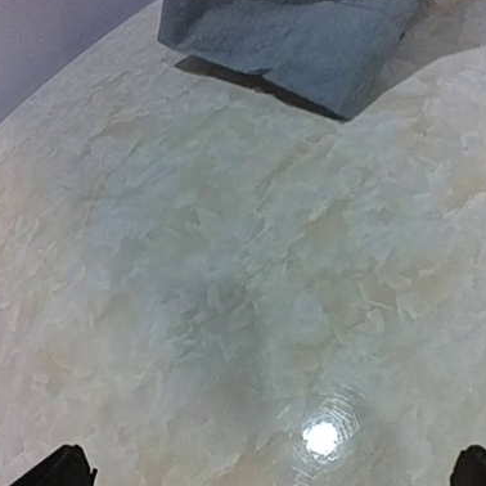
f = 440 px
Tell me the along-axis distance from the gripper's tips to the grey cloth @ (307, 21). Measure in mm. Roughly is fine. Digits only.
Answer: 276
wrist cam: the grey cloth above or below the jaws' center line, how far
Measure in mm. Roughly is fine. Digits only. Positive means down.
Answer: -120
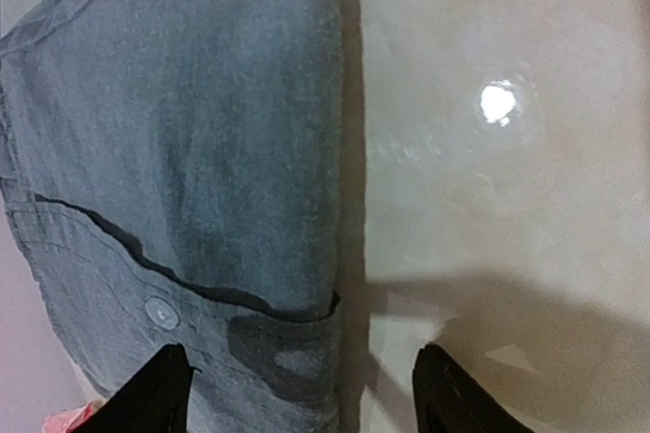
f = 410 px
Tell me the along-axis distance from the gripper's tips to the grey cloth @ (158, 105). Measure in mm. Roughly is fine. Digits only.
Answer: 60
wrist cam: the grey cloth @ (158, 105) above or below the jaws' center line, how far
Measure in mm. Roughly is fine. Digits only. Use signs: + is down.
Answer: -49
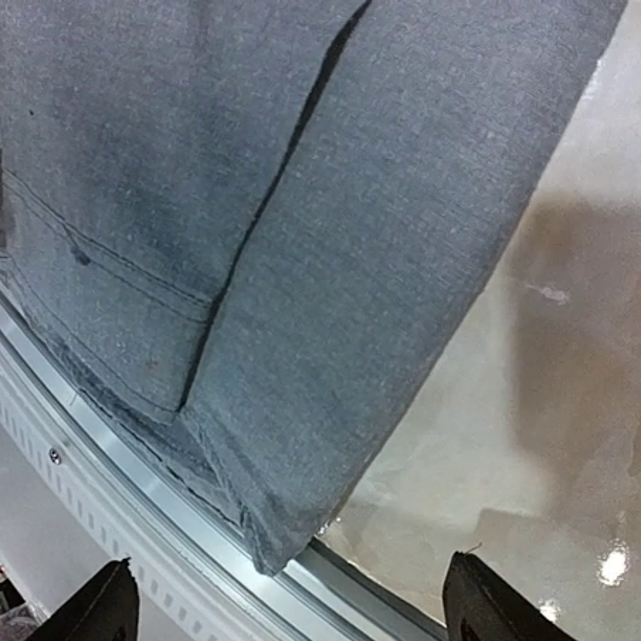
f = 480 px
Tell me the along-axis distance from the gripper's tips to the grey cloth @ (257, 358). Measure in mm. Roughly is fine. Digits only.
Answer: 59
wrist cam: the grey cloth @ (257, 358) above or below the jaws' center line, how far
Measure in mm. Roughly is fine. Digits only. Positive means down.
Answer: -25
